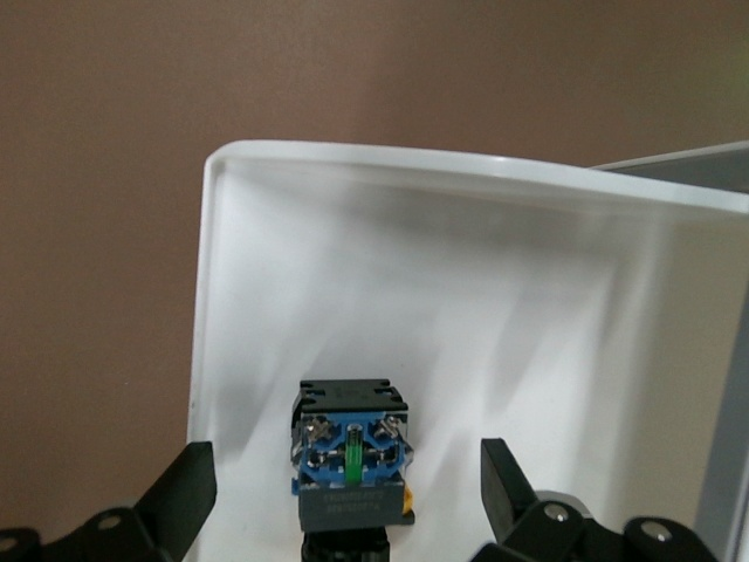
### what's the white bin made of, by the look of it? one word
Plastic

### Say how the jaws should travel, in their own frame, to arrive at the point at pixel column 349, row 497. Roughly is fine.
2 mm right; 2 mm down; 27 mm back.

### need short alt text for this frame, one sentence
Open black gripper fingers on either side of a small black and blue component in a white bin.

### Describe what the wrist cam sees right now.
A white bin with rounded corners sits on a brown surface, and a small black and blue electrical-looking part with a green piece in the middle is inside it. Two black gripper fingers come in from the bottom left and bottom right, on either side of the part. Something grey shows along the right side behind the bin.

